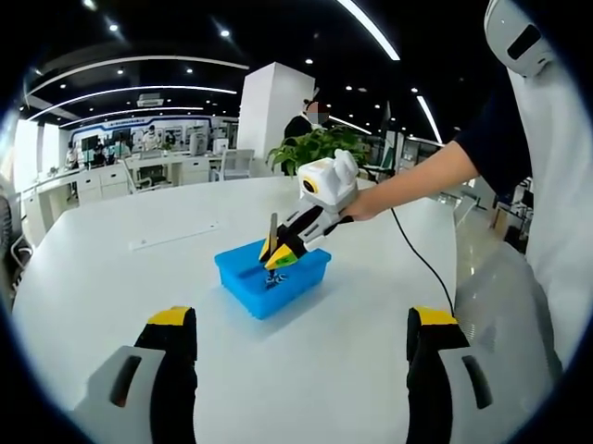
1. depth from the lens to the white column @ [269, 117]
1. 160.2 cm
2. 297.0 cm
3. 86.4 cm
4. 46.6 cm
2
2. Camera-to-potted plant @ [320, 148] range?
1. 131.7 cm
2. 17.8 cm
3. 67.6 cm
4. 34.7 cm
3
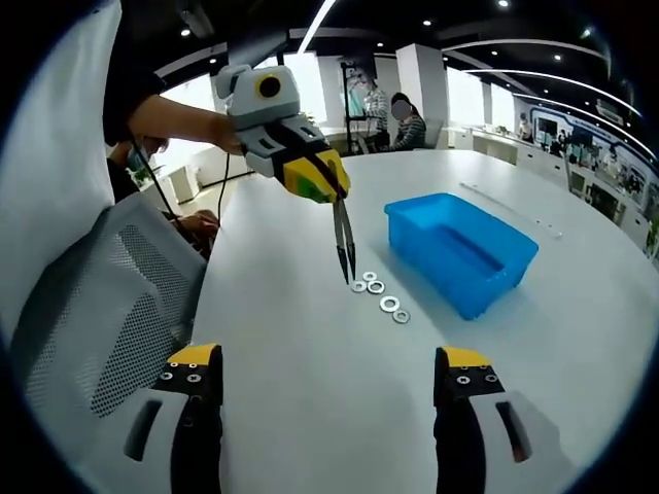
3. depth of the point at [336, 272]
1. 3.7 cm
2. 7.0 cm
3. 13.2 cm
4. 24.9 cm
4
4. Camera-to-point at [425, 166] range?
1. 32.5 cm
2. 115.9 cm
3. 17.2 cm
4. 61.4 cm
4
